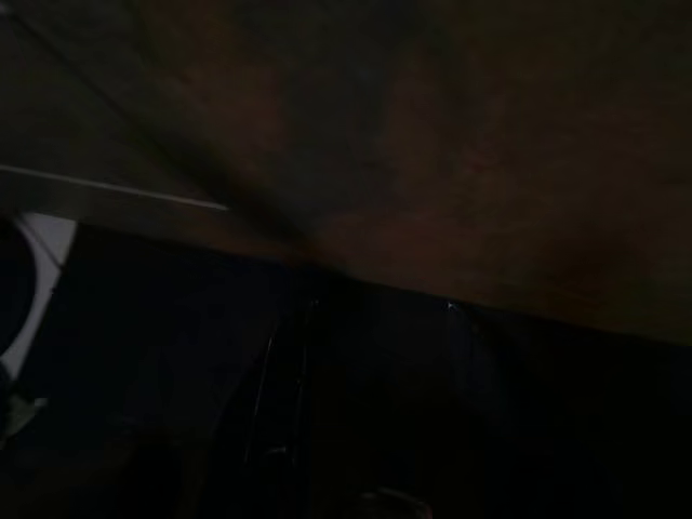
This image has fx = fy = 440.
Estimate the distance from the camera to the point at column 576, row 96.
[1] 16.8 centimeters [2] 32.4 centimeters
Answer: [1] 16.8 centimeters
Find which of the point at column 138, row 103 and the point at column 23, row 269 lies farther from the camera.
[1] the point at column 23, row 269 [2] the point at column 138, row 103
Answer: [1] the point at column 23, row 269
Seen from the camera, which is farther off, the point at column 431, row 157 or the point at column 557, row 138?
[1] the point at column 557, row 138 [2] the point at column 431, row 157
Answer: [2] the point at column 431, row 157
